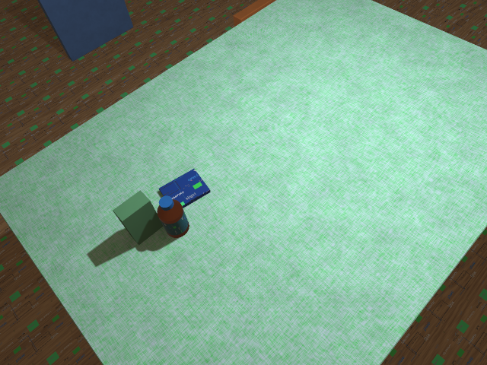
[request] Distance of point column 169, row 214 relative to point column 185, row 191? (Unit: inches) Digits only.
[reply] 5.6
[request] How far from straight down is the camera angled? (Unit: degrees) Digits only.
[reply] 34
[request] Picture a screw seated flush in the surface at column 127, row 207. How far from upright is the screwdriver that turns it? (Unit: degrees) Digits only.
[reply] 0
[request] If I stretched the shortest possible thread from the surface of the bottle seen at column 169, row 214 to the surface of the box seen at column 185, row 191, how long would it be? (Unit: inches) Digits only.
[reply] 0.4
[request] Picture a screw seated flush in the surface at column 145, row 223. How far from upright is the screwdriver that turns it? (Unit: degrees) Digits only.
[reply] 90
